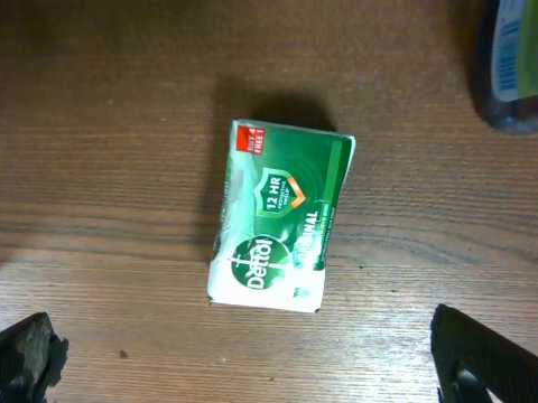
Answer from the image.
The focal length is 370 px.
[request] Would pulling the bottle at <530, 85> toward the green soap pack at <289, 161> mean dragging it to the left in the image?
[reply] yes
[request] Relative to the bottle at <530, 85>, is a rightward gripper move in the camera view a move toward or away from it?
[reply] toward
